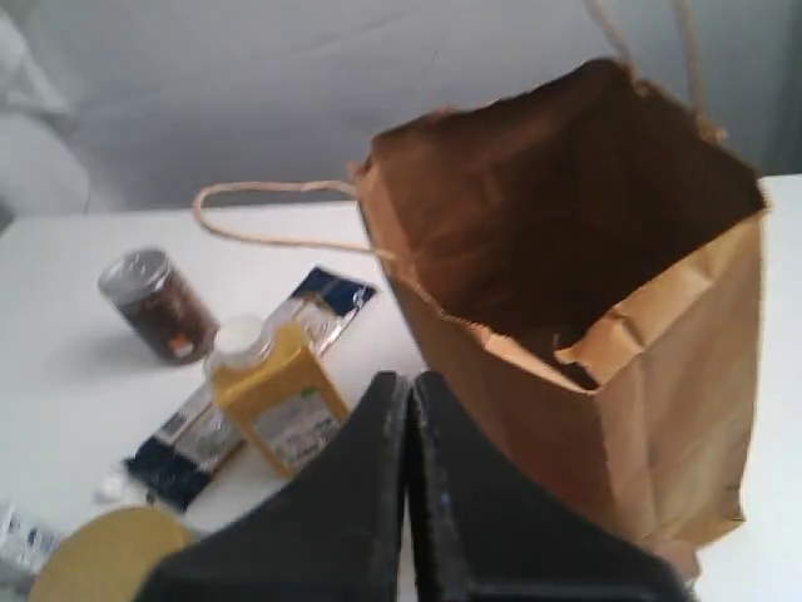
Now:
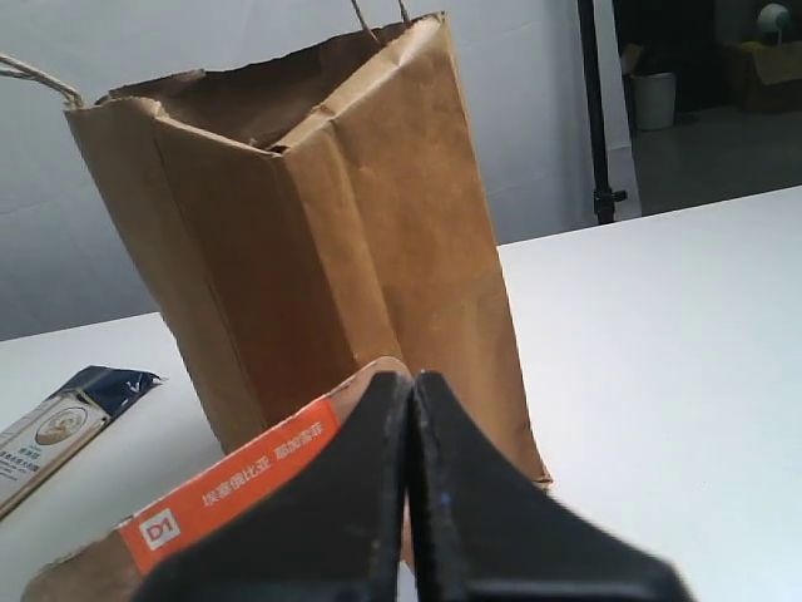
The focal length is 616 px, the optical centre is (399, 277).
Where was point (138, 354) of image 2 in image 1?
[355, 252]
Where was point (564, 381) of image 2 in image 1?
[772, 406]
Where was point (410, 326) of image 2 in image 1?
[661, 460]
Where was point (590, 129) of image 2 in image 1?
out of view
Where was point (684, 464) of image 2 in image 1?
out of view
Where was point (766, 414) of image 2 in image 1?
out of view
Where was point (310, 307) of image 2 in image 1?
[587, 472]
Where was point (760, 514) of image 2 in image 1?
out of view
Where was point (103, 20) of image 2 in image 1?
out of view
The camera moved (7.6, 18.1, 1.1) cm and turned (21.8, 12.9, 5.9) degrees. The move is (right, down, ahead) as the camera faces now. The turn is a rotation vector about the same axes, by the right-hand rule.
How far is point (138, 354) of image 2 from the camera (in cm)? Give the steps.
Same point in image 1: (355, 252)
Lens distortion: small
Corrected for the turn = (355, 252) rotated by (-21.8, -12.9, -5.9) degrees = (212, 513)
Parallax in y = 513 - 354 = 159 px
Pixels from centre = 513 - 277 = 236 px
Depth = (focal length * move down - pixels from centre * move ahead) / parallax = (616 * 18.1 - 236 * 1.1) / 159 = (11149.6 - 259.6) / 159 = 10890 / 159 = 68.5 cm
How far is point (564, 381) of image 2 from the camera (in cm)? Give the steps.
Same point in image 1: (772, 406)
Lens distortion: small
Corrected for the turn = (772, 406) rotated by (-21.8, -12.9, -5.9) degrees = (664, 617)
Parallax in y = 617 - 381 = 236 px
Pixels from centre = 617 - 277 = 340 px
Depth = (focal length * move down - pixels from centre * move ahead) / parallax = (616 * 18.1 - 340 * 1.1) / 236 = (11149.6 - 374) / 236 = 10775.6 / 236 = 45.7 cm
